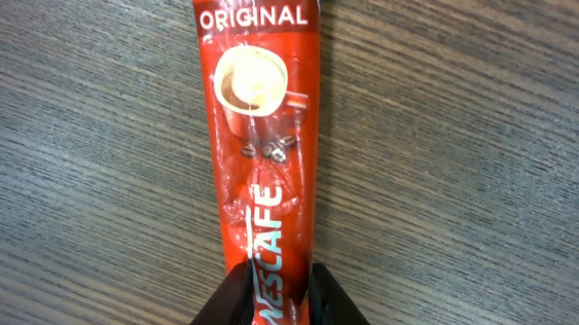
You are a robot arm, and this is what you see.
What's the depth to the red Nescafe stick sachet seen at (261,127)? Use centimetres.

around 7.6 centimetres

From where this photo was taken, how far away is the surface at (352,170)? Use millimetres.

around 94 millimetres

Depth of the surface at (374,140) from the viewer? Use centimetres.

around 9.0 centimetres

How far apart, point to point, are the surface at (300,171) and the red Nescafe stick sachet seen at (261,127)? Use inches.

around 0.6 inches

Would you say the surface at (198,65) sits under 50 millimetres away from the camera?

nope

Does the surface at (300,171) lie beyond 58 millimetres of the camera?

yep

